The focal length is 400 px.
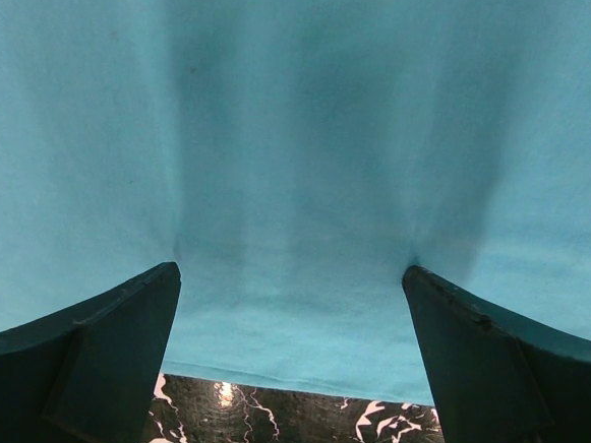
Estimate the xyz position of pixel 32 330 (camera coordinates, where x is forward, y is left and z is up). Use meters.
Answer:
(0.082, 0.055, -0.023)

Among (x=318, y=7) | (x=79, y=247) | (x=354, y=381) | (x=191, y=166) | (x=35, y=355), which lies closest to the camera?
(x=35, y=355)

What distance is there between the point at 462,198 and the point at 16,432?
13.1cm

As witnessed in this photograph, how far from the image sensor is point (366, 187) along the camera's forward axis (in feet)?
0.45

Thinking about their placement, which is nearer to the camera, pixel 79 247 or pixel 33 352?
pixel 33 352

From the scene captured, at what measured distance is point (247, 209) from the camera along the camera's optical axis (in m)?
0.14

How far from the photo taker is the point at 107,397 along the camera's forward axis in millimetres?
93

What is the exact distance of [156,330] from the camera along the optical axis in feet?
0.41

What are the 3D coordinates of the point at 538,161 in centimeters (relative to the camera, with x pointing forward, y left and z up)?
(12.6, -7.8, 1.9)

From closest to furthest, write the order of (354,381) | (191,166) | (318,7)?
1. (318,7)
2. (191,166)
3. (354,381)

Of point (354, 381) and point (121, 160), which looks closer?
point (121, 160)

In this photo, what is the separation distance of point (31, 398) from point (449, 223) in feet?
0.41

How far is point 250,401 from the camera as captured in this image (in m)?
0.20

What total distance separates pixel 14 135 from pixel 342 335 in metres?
0.14

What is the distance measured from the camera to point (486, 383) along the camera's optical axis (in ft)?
0.29

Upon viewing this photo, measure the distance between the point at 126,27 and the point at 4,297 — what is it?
0.438ft

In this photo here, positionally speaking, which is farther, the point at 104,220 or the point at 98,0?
the point at 104,220

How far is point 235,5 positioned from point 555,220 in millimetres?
125

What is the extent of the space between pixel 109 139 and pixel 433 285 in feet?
0.39

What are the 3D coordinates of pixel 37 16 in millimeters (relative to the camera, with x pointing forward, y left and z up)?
(119, 77, 61)

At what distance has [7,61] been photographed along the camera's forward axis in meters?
0.12

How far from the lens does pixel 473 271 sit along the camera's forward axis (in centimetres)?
14.8

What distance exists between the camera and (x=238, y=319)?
17.0 cm
